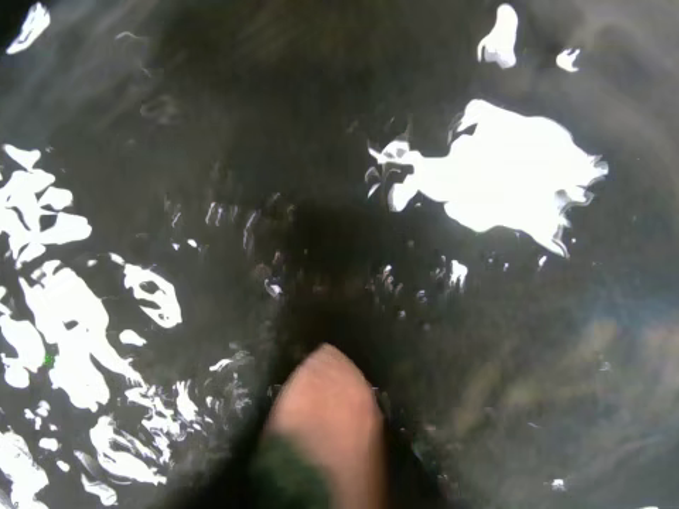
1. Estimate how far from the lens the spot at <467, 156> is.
Roughly 8.3 centimeters.
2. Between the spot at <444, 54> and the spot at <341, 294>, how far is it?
About 4.7 centimeters apart.
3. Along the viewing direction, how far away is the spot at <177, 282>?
The depth is 8.8 centimeters.
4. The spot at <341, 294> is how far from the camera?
I'd estimate 9.0 centimeters.
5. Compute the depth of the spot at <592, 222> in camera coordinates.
The spot at <592, 222> sits about 8.8 centimeters away.
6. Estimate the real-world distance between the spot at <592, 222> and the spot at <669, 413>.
About 5.0 centimeters.
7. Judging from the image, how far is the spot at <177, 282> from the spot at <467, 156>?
Approximately 5.9 centimeters.
